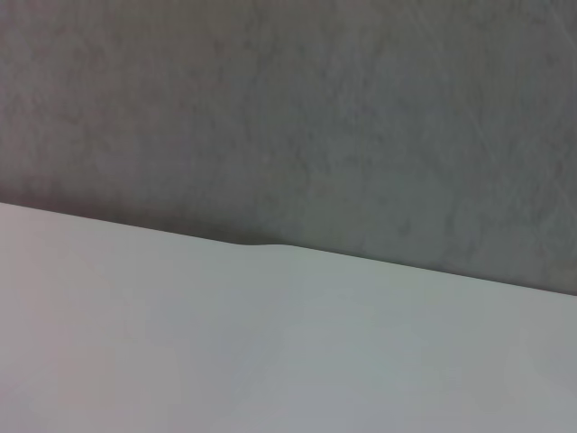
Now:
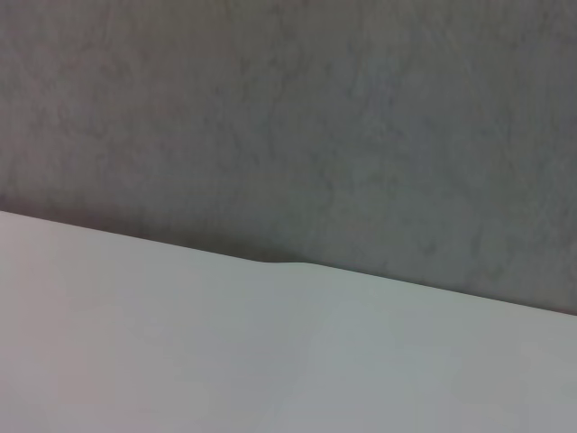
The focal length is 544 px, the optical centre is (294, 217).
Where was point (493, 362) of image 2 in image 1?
[465, 336]
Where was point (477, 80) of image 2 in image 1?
[448, 62]
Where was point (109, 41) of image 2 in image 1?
[82, 24]
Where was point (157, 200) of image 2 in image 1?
[134, 185]
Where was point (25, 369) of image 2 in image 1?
[3, 350]
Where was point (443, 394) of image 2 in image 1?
[415, 367]
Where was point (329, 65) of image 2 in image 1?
[303, 48]
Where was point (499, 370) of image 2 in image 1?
[470, 343]
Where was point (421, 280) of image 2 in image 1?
[397, 260]
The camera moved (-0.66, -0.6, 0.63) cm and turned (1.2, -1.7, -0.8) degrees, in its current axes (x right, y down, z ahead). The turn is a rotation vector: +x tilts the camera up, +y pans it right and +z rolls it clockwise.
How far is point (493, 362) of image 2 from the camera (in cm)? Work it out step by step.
Match in image 1: (465, 336)
Lens distortion: small
With the camera's turn undone = (465, 336) rotated by (-1.2, 1.7, 0.8) degrees = (482, 352)
Disparity in x = 482 - 493 = -11 px
Pixels from centre = 482 - 294 = 188 px
Depth = (focal length * move right - pixels from centre * move ahead) / disparity = (544 * (-0.66) - 188 * 0.63) / (-11) = (-359.04 - 118.44) / (-11) = -477.48 / (-11) = 43.4 cm
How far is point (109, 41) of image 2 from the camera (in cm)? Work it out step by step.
Match in image 1: (82, 24)
Lens distortion: small
With the camera's turn undone = (82, 24) rotated by (-1.2, 1.7, 0.8) degrees = (104, 36)
Disparity in x = 104 - 109 = -5 px, too small to triangulate
Depth ≈ 56.4 cm
